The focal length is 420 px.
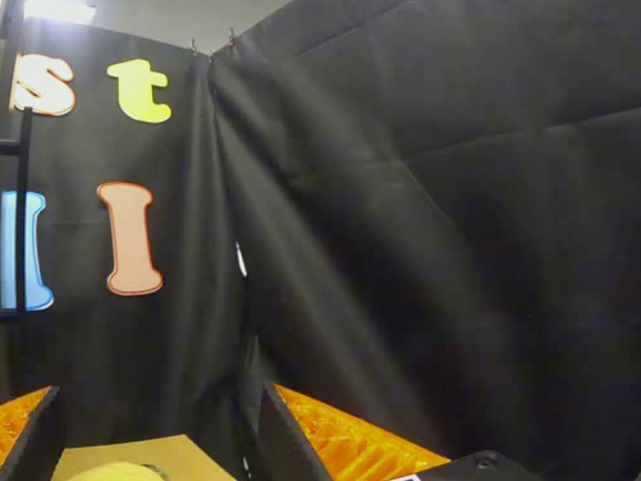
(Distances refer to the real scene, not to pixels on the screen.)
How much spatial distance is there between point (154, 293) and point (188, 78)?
0.783 metres

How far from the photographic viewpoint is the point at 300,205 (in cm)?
104.4

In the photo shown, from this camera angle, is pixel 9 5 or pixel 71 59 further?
pixel 71 59

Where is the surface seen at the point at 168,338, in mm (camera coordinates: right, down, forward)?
(-381, 297, 991)

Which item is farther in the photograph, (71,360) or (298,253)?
(298,253)

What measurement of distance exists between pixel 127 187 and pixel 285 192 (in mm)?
411

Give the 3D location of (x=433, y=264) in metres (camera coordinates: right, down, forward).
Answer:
(0.235, 0.055, 0.824)

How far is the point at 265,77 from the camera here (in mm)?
1105

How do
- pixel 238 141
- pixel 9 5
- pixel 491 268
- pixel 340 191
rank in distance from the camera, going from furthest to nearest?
pixel 238 141, pixel 340 191, pixel 491 268, pixel 9 5

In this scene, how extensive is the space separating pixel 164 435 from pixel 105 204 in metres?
0.740

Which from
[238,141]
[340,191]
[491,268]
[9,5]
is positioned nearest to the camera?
[9,5]

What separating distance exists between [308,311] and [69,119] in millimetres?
799

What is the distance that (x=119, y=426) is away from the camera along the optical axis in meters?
0.872

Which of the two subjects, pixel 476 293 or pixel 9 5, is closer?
pixel 9 5

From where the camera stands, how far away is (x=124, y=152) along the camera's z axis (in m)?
0.917

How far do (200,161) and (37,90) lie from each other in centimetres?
51.3

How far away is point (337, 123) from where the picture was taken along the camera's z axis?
96.7 cm

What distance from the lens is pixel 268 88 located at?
1100mm

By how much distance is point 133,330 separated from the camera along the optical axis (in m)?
0.905

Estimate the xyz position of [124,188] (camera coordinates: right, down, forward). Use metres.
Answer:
(-0.455, -0.140, 0.876)

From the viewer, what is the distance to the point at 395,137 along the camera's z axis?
875 millimetres

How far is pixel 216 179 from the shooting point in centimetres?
114.6

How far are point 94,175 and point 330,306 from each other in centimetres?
66.6
